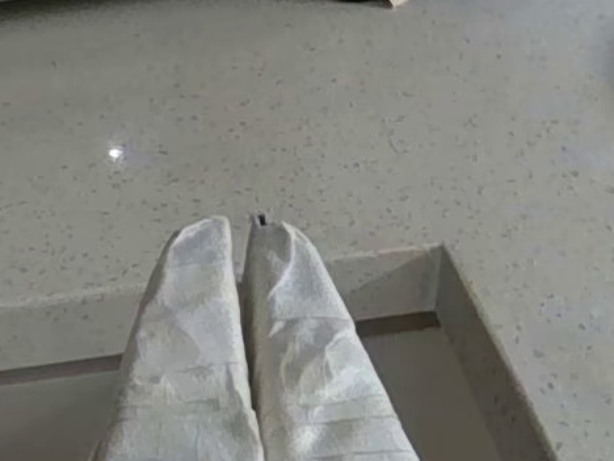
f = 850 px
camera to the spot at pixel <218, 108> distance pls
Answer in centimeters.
about 44.1 centimeters
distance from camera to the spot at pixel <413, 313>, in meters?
about 0.371 meters
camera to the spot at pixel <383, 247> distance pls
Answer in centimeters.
about 36.0 centimeters
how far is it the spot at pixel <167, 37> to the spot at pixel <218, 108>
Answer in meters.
about 0.085 meters
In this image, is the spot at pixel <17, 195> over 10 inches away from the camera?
yes
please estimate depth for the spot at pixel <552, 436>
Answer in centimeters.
about 29.5 centimeters
